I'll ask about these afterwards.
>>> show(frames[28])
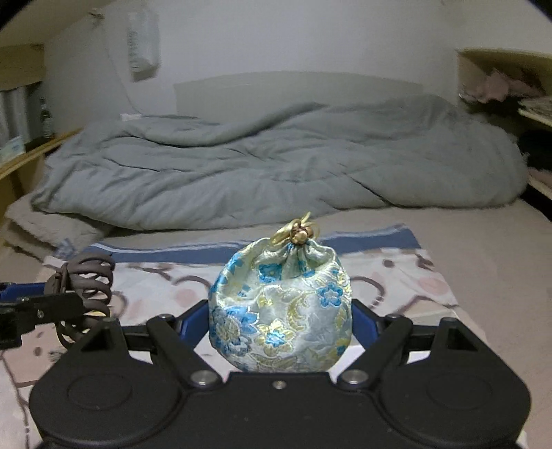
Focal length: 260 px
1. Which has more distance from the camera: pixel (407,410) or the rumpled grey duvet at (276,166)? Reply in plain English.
In this photo, of the rumpled grey duvet at (276,166) and pixel (407,410), the more distant one is the rumpled grey duvet at (276,166).
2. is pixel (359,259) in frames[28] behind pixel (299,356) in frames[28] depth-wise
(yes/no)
yes
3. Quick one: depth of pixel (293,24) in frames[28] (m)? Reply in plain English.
The depth at pixel (293,24) in frames[28] is 0.804 m.
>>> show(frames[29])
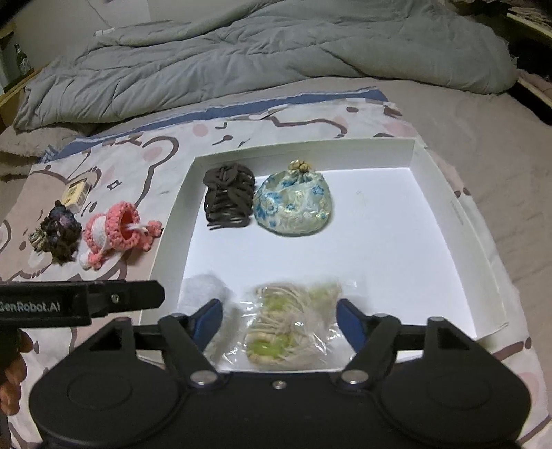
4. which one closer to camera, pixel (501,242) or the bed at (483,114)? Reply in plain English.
Between pixel (501,242) and the bed at (483,114), the one closer to the camera is pixel (501,242).
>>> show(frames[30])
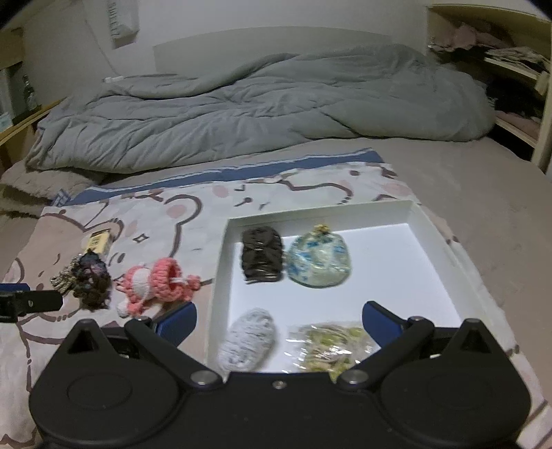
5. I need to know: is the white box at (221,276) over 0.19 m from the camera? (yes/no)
yes
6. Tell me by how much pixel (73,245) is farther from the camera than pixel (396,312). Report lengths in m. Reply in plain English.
Along the optical axis, pixel (73,245) is offset behind pixel (396,312) by 0.149 m.
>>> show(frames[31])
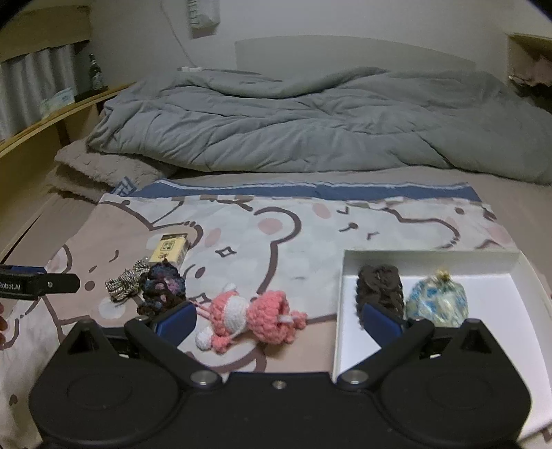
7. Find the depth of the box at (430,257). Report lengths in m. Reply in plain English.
Seen from the camera, the box at (430,257) lies at a depth of 0.320 m.
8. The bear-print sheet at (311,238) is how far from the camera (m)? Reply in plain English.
In this image, the depth of the bear-print sheet at (311,238) is roughly 0.428 m.
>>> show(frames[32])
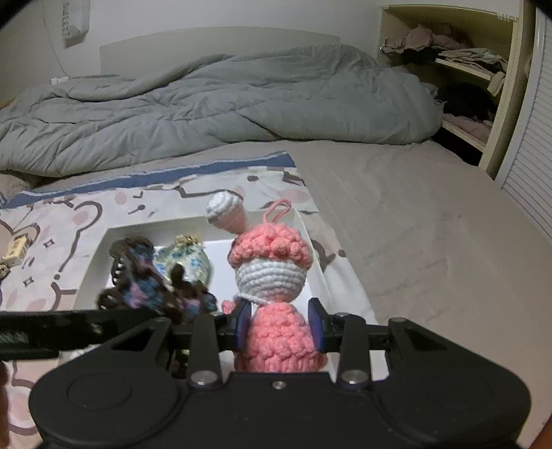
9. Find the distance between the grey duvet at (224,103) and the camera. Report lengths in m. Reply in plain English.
From the lens, the grey duvet at (224,103) is about 0.666 m away.
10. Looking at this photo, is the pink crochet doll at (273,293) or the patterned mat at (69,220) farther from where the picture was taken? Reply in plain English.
As for the pink crochet doll at (273,293) and the patterned mat at (69,220), the farther away is the patterned mat.
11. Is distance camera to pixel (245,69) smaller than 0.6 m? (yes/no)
no
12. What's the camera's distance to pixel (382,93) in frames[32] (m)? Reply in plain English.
Seen from the camera, pixel (382,93) in frames[32] lies at a depth of 0.774 m.
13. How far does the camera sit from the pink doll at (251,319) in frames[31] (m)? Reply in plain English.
From the lens, the pink doll at (251,319) in frames[31] is about 0.265 m away.
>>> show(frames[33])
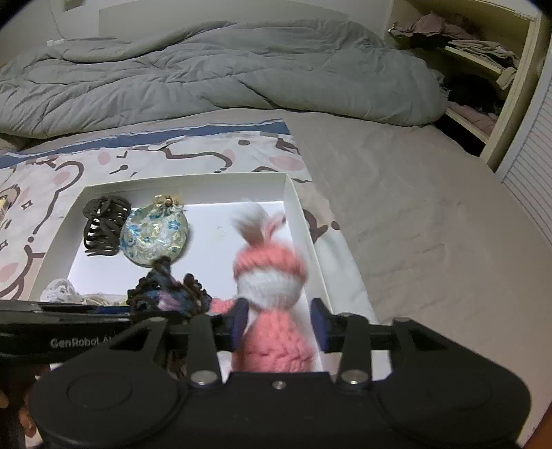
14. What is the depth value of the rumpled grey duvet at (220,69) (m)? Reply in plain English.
From the viewpoint of this photo, the rumpled grey duvet at (220,69) is 0.584 m away.
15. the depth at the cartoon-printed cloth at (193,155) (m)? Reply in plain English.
The distance between the camera and the cartoon-printed cloth at (193,155) comes out to 0.434 m.
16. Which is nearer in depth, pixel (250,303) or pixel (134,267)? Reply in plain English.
Of pixel (250,303) and pixel (134,267), the camera is closer to pixel (250,303).
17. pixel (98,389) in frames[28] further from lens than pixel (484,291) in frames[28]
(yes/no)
no
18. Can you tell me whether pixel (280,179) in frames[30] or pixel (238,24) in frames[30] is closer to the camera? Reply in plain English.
Looking at pixel (280,179) in frames[30] and pixel (238,24) in frames[30], the camera sits closer to pixel (280,179) in frames[30].
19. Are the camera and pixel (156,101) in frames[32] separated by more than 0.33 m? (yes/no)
yes
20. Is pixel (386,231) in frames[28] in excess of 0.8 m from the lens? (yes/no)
no
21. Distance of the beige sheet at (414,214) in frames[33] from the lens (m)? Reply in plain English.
The camera is separated from the beige sheet at (414,214) in frames[33] by 0.427 m.
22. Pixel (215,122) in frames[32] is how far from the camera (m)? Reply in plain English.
The image puts pixel (215,122) in frames[32] at a depth of 0.663 m.
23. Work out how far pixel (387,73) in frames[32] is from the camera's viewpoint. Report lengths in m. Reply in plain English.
The depth at pixel (387,73) in frames[32] is 0.811 m.
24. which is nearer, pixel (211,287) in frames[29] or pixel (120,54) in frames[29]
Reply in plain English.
Of pixel (211,287) in frames[29] and pixel (120,54) in frames[29], the shallower in depth is pixel (211,287) in frames[29].
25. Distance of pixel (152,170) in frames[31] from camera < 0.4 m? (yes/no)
no
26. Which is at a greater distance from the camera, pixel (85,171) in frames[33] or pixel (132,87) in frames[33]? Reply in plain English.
Of pixel (85,171) in frames[33] and pixel (132,87) in frames[33], the more distant from the viewpoint is pixel (132,87) in frames[33].
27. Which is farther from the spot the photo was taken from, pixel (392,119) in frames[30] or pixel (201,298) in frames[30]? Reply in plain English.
Seen from the camera, of pixel (392,119) in frames[30] and pixel (201,298) in frames[30] the further one is pixel (392,119) in frames[30].
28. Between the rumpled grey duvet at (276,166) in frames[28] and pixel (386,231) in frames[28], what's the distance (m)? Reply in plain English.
The distance from the rumpled grey duvet at (276,166) in frames[28] to pixel (386,231) in frames[28] is 0.355 m.
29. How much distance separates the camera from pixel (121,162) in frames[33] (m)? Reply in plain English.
The distance between the lens and pixel (121,162) in frames[33] is 0.407 m.
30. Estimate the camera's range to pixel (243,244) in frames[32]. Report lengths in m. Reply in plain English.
Pixel (243,244) in frames[32] has a depth from the camera of 0.133 m.
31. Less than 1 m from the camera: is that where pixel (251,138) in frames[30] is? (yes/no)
yes
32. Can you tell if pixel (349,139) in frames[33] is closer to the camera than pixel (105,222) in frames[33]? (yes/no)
no
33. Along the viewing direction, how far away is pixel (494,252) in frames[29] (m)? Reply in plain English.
The depth of pixel (494,252) in frames[29] is 0.223 m.
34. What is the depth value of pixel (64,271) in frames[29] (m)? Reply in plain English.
Pixel (64,271) in frames[29] is at a depth of 0.283 m.
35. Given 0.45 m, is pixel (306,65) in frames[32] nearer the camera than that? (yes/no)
no
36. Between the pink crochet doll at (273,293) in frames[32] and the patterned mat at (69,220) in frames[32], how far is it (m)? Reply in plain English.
Taking depth into account, the patterned mat at (69,220) in frames[32] and the pink crochet doll at (273,293) in frames[32] are 0.530 m apart.
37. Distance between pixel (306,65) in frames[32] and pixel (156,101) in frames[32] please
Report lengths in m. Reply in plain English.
A straight line from pixel (306,65) in frames[32] to pixel (156,101) in frames[32] would be 0.588 m long.
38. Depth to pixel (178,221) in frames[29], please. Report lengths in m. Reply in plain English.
From where the picture was taken, pixel (178,221) in frames[29] is about 0.278 m away.
